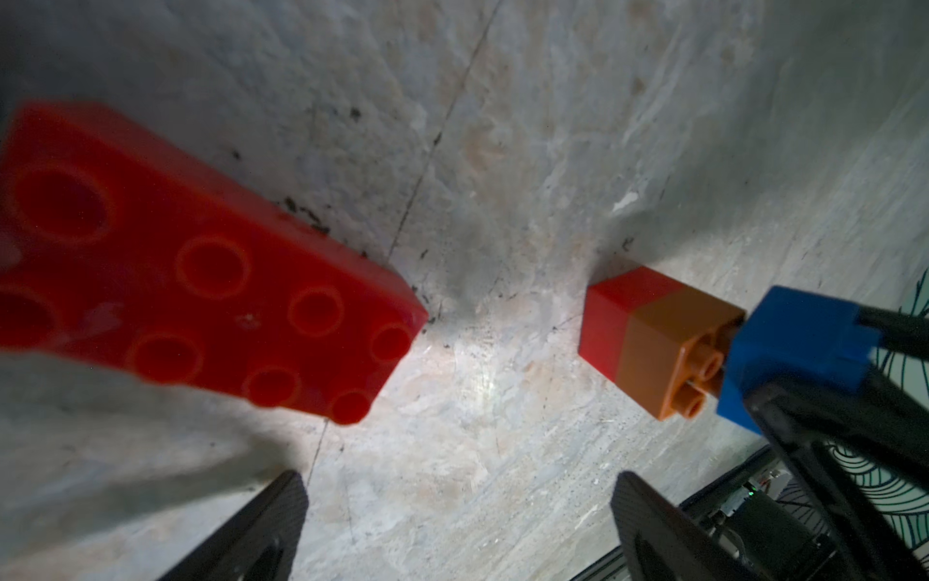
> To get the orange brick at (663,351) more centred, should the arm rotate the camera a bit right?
Yes.
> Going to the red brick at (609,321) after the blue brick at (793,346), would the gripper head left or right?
Left.
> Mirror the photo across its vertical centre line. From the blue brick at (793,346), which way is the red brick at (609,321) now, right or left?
Right.
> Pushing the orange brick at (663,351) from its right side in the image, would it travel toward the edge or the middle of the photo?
The middle.
